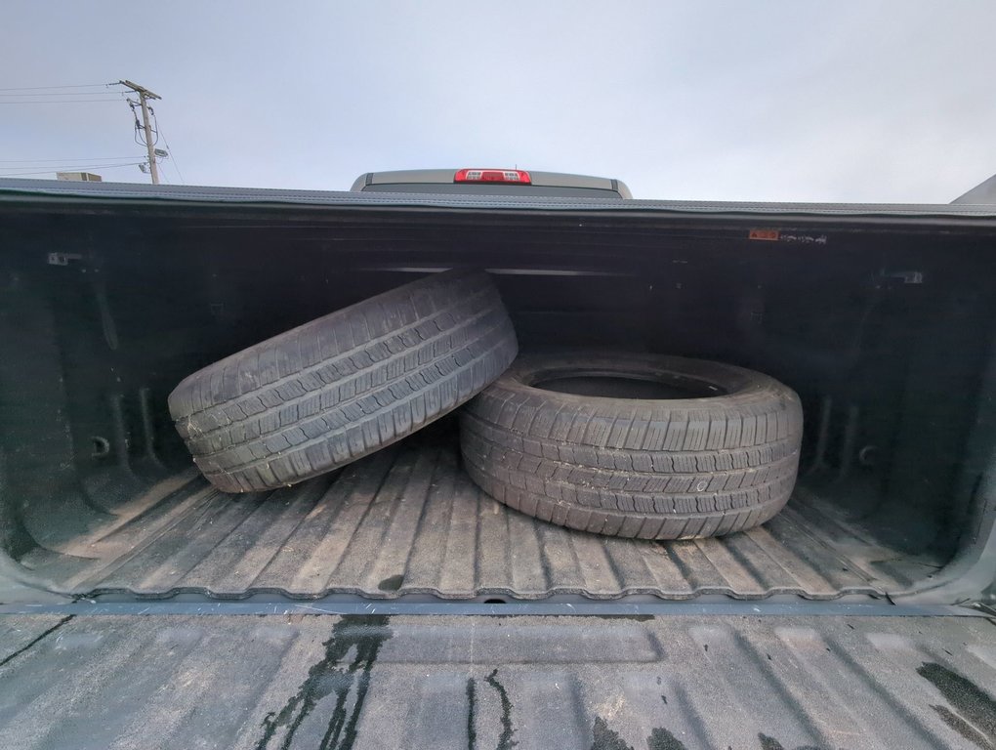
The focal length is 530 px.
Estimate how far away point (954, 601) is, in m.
1.477
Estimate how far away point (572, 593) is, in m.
1.468
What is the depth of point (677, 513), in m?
1.671
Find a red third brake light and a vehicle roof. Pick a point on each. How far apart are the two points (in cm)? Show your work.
Red third brake light: at (493, 177), depth ≈ 236.9 cm
Vehicle roof: at (449, 180), depth ≈ 263.9 cm
Difference in the image plane ≈ 23.5 cm
Depth difference = 263.9 - 236.9 = 27.0 cm
Distance = √(difference in the image plane² + depth difference²) = √(23.5² + 27.0²) = 35.8 cm
